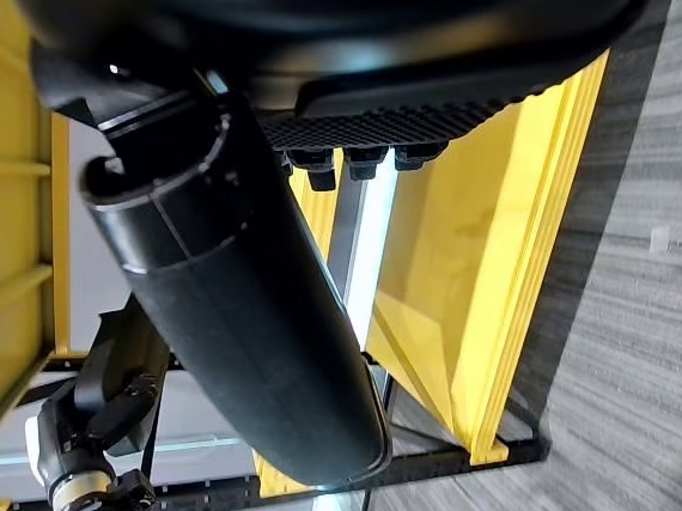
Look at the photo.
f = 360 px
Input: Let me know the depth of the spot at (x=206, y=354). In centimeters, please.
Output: Roughly 6.6 centimeters.
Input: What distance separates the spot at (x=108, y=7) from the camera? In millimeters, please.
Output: Close to 45 millimeters.
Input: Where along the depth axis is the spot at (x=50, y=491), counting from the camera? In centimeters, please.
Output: Roughly 31.7 centimeters.
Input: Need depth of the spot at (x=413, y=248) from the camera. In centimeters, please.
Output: Maybe 89.9 centimeters.
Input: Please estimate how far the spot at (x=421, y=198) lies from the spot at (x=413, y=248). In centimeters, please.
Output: Around 12.2 centimeters.
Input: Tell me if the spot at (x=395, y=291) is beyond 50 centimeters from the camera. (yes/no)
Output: Yes.
